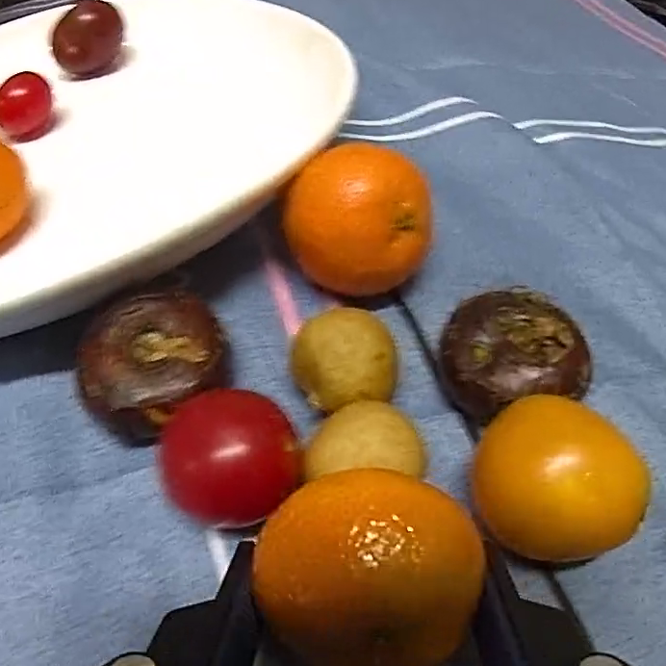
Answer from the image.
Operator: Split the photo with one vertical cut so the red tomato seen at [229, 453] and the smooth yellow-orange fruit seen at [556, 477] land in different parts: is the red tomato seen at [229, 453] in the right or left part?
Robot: left
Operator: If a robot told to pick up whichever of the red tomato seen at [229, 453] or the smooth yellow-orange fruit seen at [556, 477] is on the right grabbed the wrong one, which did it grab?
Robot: the red tomato
